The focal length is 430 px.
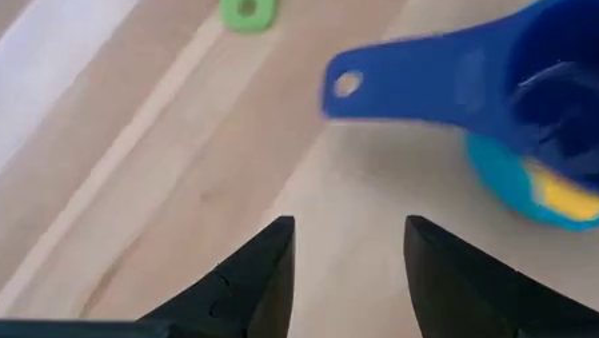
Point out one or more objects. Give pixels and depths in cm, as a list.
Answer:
- dark blue handle (403,64): 15.7 cm

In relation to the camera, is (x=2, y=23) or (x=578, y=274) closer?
(x=578, y=274)

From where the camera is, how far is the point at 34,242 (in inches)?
8.60

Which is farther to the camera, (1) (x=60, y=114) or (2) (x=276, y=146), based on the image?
(1) (x=60, y=114)

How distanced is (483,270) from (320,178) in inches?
5.24

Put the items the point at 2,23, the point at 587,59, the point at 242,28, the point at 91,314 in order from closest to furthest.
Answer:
the point at 587,59, the point at 91,314, the point at 242,28, the point at 2,23

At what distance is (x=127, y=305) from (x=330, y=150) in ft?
0.388

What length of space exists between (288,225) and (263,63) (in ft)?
0.479

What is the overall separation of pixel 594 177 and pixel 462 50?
0.239 ft

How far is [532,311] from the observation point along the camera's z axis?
61 millimetres

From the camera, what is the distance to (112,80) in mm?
241

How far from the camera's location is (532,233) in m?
0.183

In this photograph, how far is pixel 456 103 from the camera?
0.474ft

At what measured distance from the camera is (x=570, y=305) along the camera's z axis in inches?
2.46

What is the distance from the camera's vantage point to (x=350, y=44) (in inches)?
8.82

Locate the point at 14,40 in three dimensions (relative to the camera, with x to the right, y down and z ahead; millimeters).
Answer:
(-173, -78, 261)

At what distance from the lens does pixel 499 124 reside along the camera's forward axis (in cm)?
13.8

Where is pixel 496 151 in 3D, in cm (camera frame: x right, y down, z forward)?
(6.8, -0.6, 14.8)
